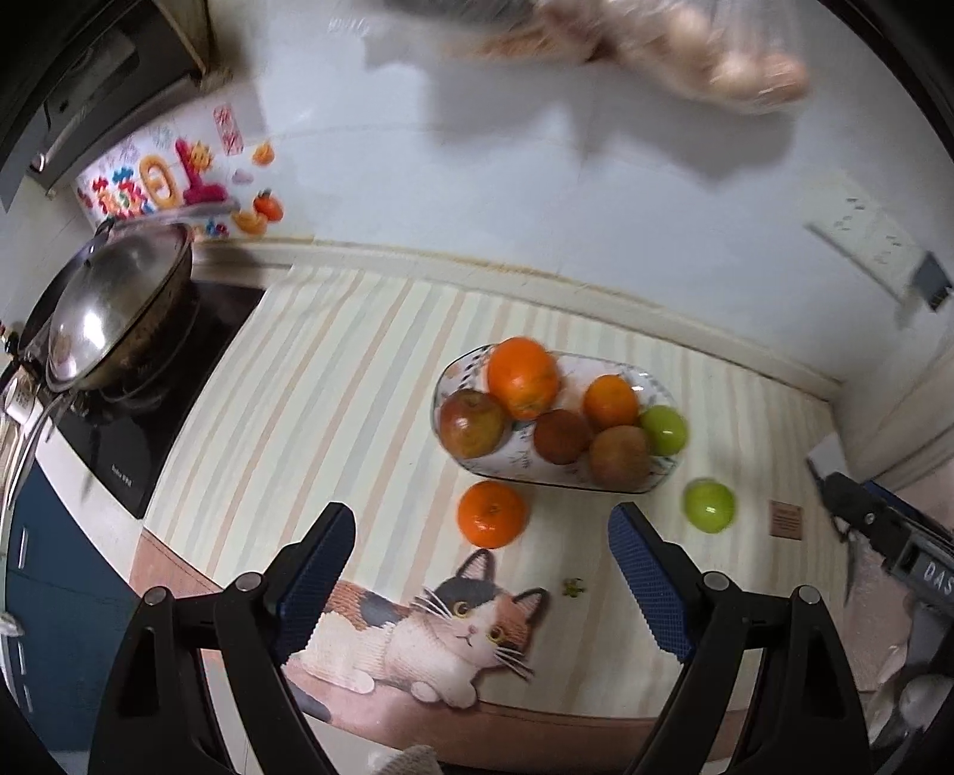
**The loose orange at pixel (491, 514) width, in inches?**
2.6

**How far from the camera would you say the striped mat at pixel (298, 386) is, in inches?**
16.4

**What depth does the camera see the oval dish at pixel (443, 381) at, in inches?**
15.5

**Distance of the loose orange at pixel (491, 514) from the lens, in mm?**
306

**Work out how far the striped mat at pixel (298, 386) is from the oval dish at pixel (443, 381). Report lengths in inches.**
7.4

